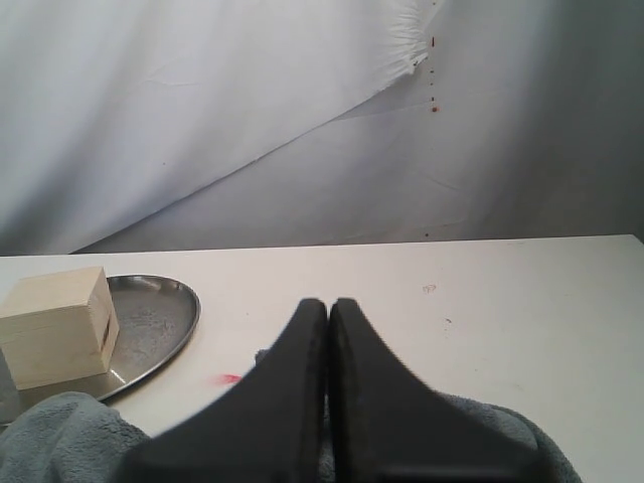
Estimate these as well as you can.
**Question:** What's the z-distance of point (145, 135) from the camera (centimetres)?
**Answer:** Roughly 95.6 centimetres.

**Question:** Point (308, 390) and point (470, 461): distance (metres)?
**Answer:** Roughly 0.029 metres.

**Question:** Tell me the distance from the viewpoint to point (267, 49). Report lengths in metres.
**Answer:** Roughly 0.900 metres.

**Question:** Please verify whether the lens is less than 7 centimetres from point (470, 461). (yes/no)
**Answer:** Yes.

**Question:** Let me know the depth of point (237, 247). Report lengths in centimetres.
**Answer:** Roughly 105.8 centimetres.

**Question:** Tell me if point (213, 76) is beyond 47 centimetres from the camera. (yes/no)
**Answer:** Yes.

